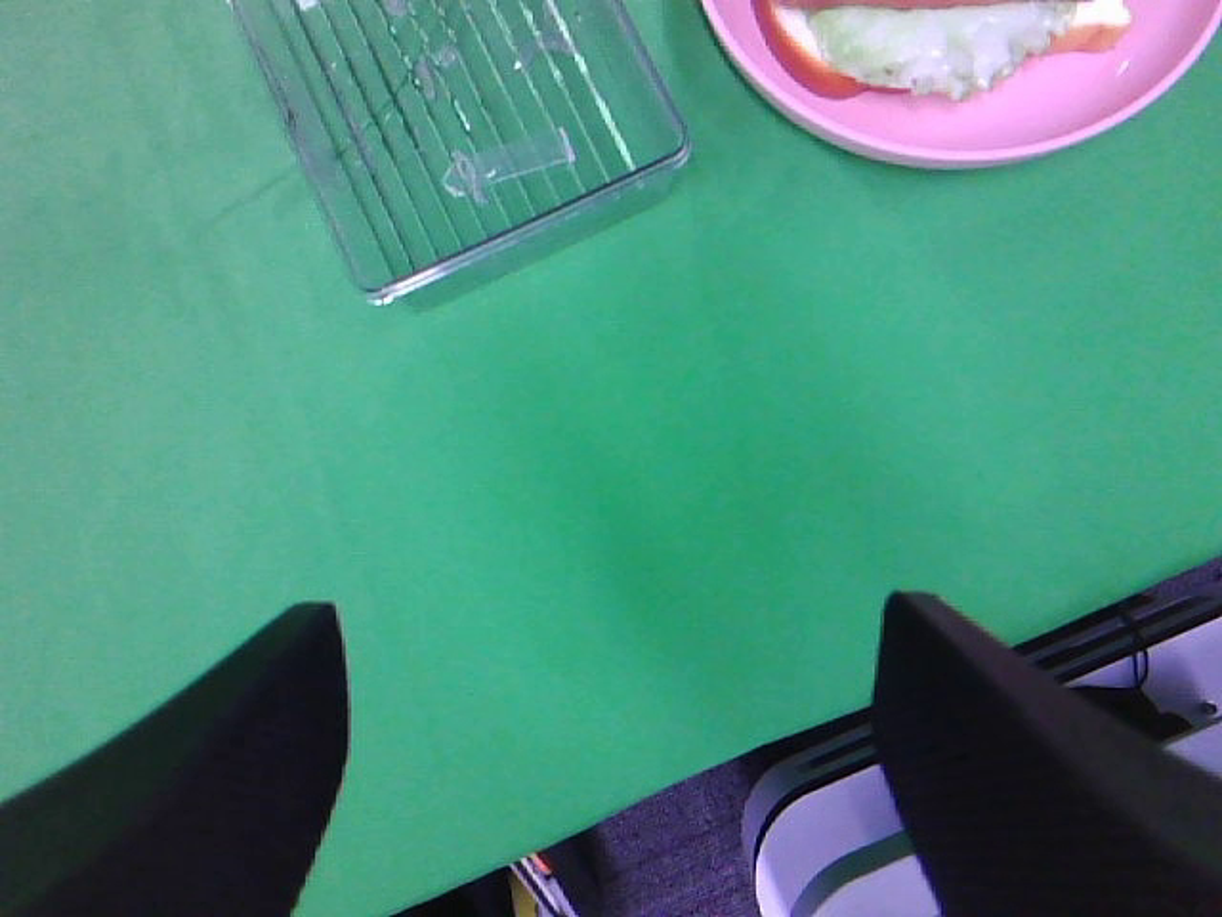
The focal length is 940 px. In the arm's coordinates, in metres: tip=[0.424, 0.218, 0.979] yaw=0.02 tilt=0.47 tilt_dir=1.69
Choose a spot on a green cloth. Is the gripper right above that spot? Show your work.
Green cloth: pixel (573, 480)
Where the gripper would land: (624, 565)
Gap right in the picture ≈ -0.020 m
Gap up in the picture ≈ 0.033 m
Picture right, in the arm's axes = (cos(yaw), sin(yaw)) = (cos(0.02), sin(0.02)) = (1.000, 0.020)
Picture up, in the arm's axes = (-sin(yaw), cos(yaw)) = (-0.020, 1.000)
Move = gap right × picture right + gap up × picture up = -0.020 × (1.000, 0.020) + 0.033 × (-0.020, 1.000) = (-0.021, 0.033) m
Goal = tip + move = (0.424, 0.218) + (-0.021, 0.033) = (0.403, 0.251) m
Distance to move = √((-0.021)² + 0.033²) = 0.039 m
Lined up (within 0.02 m)? 0.039 ≥ 0.02, so no
